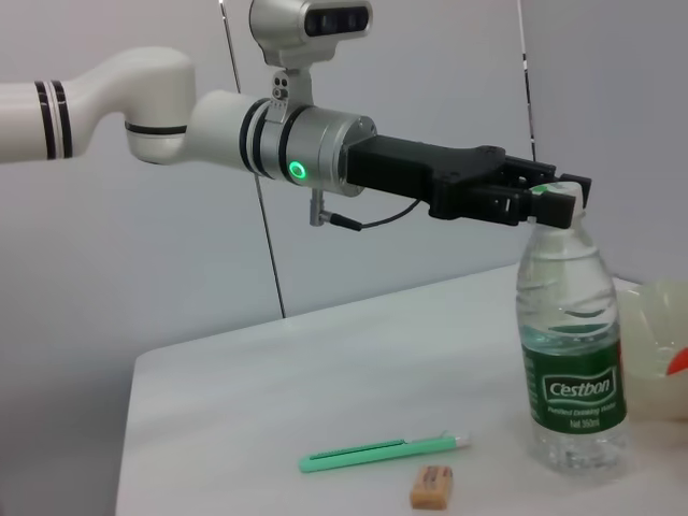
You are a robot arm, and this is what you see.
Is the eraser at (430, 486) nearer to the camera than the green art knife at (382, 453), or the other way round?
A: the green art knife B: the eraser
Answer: B
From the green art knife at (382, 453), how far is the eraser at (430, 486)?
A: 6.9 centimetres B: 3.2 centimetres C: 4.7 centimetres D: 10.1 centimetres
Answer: A
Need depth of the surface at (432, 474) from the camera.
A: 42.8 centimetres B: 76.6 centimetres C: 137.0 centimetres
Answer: A
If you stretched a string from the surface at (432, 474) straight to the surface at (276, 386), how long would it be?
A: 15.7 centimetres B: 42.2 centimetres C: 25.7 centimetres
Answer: C
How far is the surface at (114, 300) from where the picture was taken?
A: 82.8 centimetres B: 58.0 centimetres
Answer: A
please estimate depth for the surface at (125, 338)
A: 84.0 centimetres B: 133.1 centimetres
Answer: A
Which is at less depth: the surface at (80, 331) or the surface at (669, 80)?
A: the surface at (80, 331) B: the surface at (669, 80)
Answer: B
